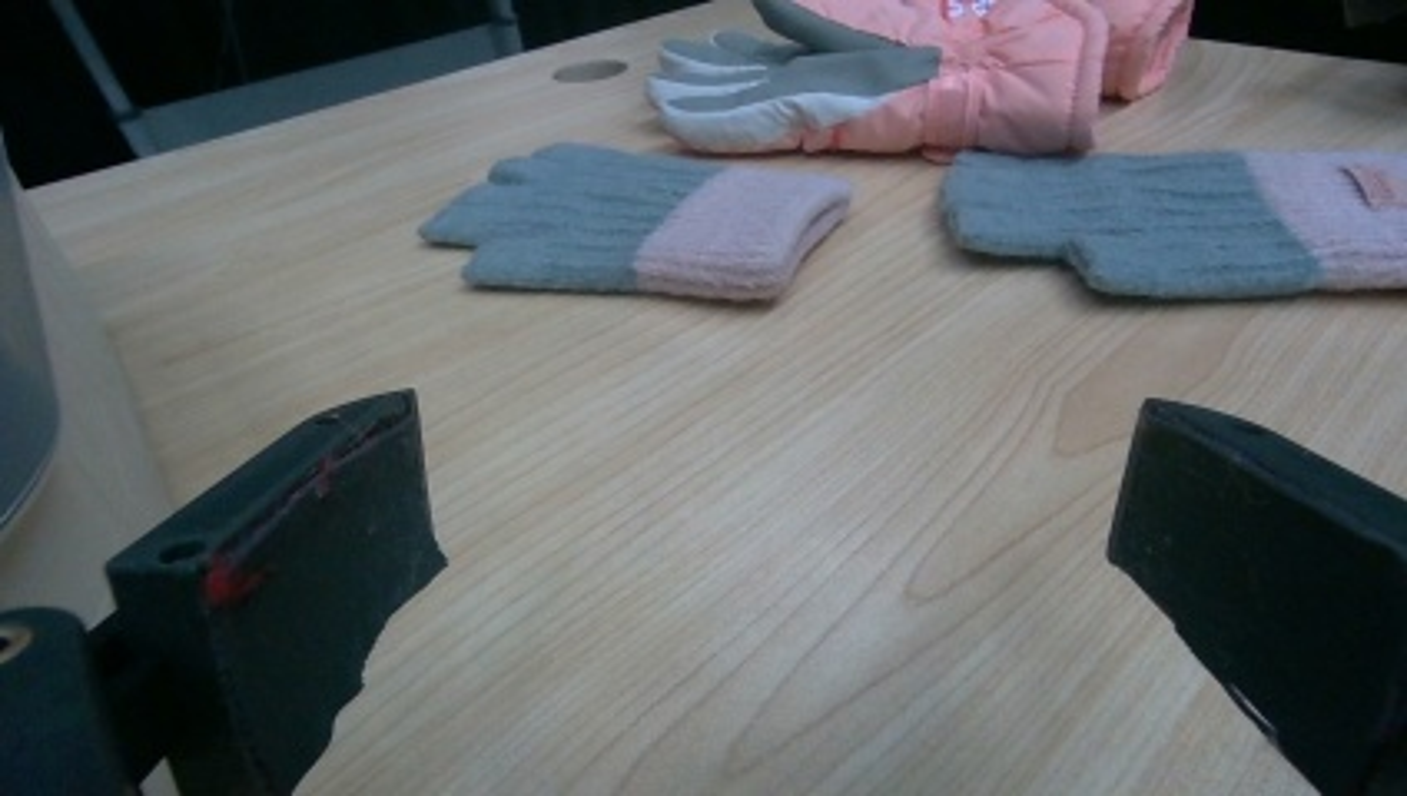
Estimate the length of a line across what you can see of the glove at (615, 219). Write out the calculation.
Real size ~ 15.8 cm
Endpoints: (444, 210), (831, 231)
Apparent size = sqrt((831 - 444)**2 + (231 - 210)**2) = 388 px
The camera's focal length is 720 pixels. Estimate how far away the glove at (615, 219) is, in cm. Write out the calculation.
Depth = focal length * real size / apparent size = 720 * 15.8 / 388 = 29.3 cm
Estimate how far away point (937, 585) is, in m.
0.149
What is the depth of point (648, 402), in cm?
20.2
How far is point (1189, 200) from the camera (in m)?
0.248
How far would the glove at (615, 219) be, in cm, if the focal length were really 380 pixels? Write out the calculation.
Depth = focal length * real size / apparent size = 380 * 15.8 / 388 = 15.5 cm
